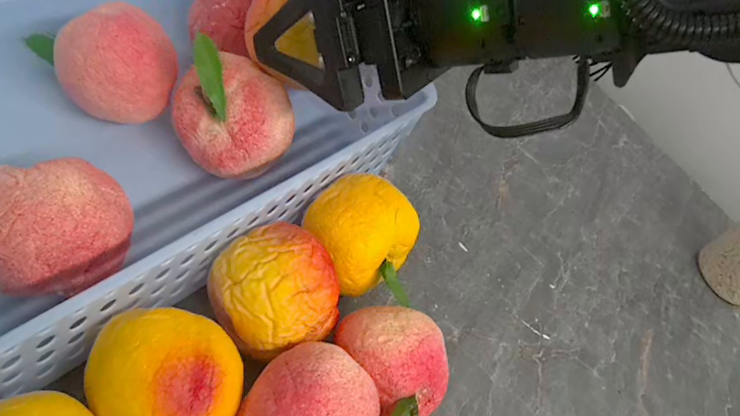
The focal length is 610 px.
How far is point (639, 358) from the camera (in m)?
0.498
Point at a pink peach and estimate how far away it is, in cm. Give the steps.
Position in the image: (115, 56)
Opposite edges: (65, 92), (169, 40)
Span in pixels = sqrt((169 - 65)^2 + (92 - 40)^2) = 116 px
Real span: about 6.7 cm
Depth = focal length * real span / span in pixels = 610 * 6.7 / 116 = 35.2 cm
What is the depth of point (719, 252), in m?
0.583
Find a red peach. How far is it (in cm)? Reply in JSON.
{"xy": [42, 223], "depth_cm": 28.1}
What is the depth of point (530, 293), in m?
0.483
